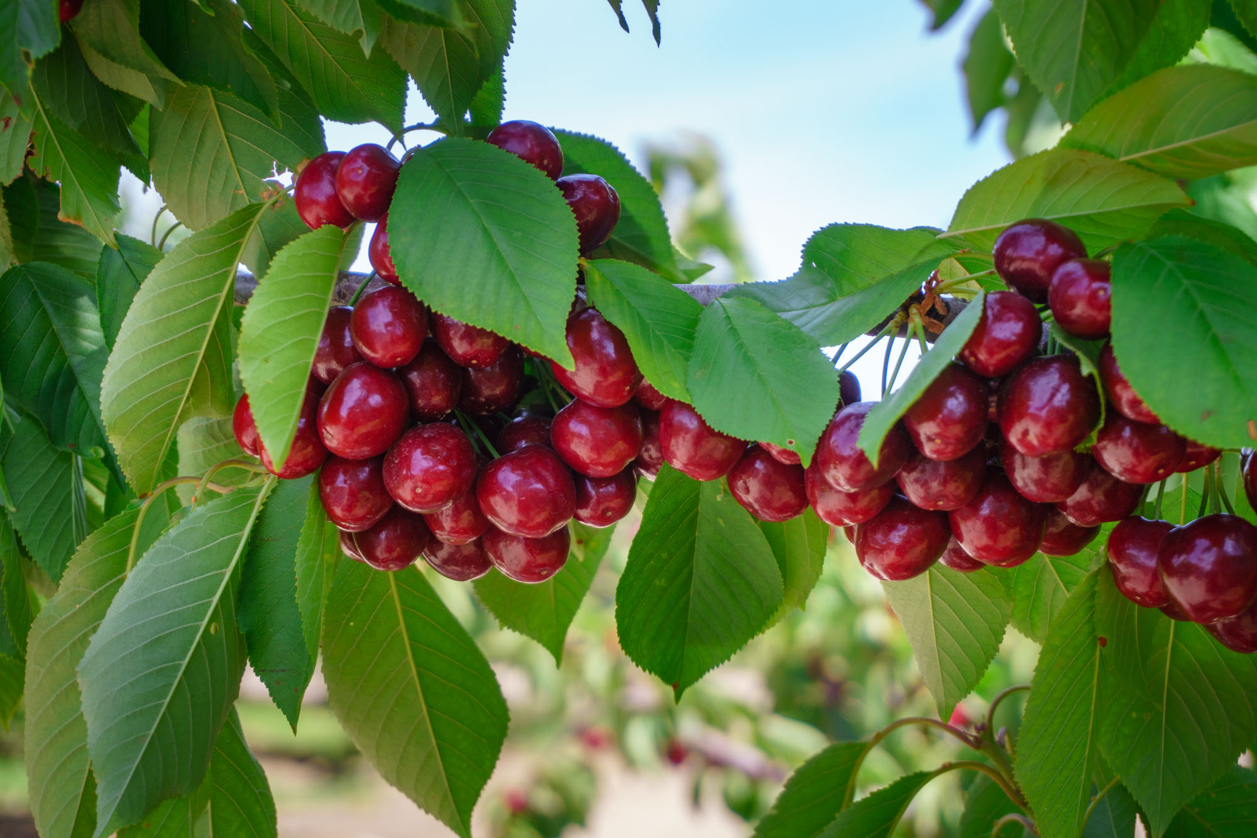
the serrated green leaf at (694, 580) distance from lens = 34 centimeters.
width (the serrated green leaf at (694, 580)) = 5 centimeters.
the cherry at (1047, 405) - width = 2 centimeters.
